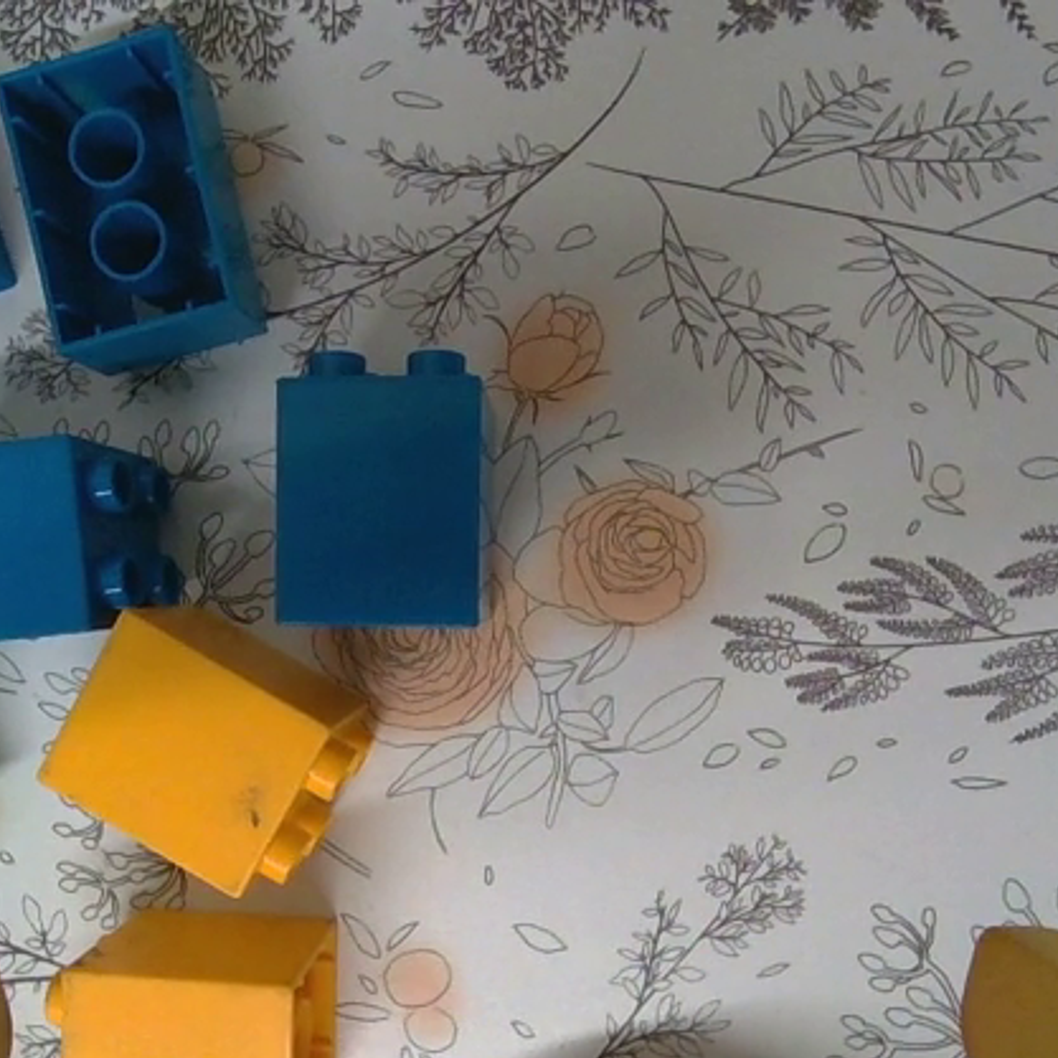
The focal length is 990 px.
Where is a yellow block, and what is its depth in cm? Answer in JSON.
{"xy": [194, 1041], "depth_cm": 15.7}
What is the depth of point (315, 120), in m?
0.182
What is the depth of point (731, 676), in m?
0.179
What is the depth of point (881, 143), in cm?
17.3
